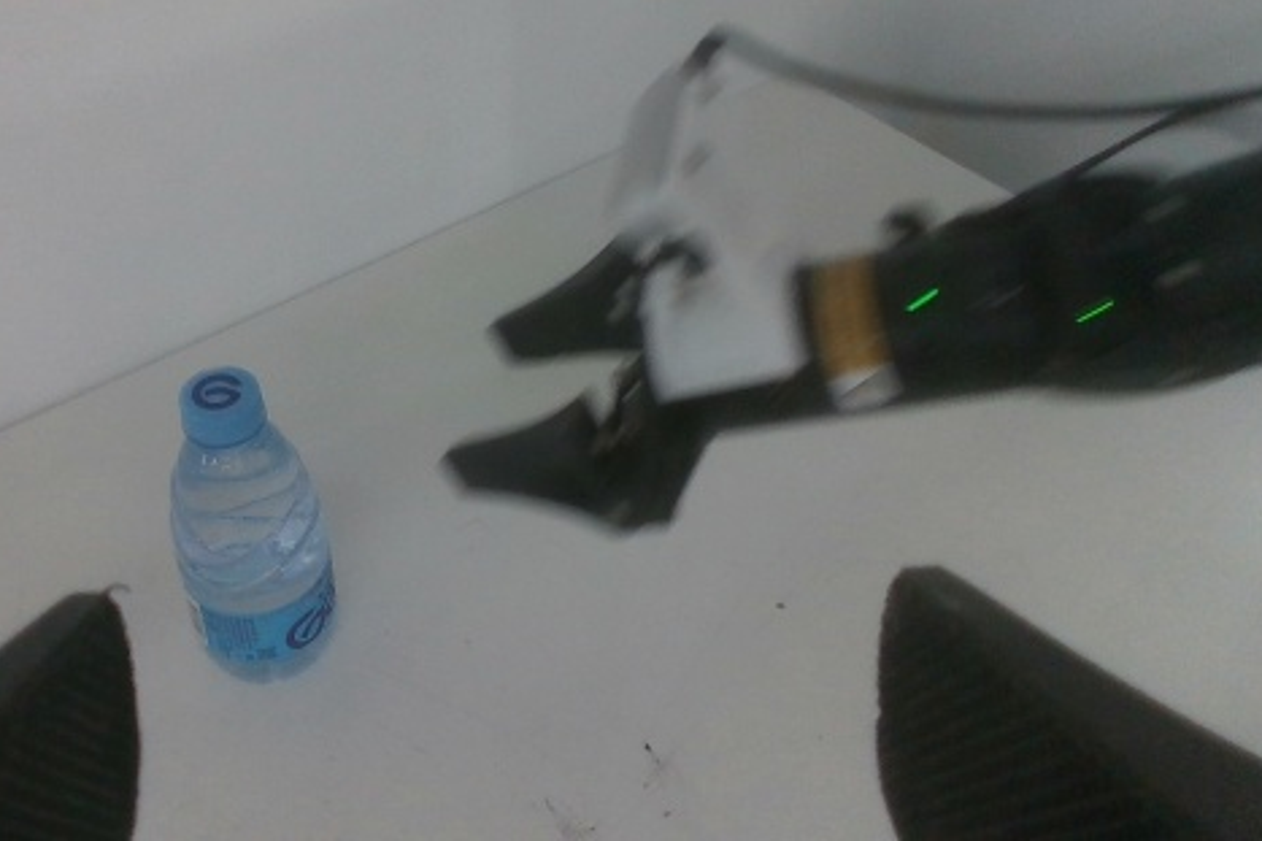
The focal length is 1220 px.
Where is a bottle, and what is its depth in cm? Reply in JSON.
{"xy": [247, 515], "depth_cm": 49.4}
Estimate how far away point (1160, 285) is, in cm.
33.9
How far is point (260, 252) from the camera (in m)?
0.727
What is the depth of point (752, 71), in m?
0.911
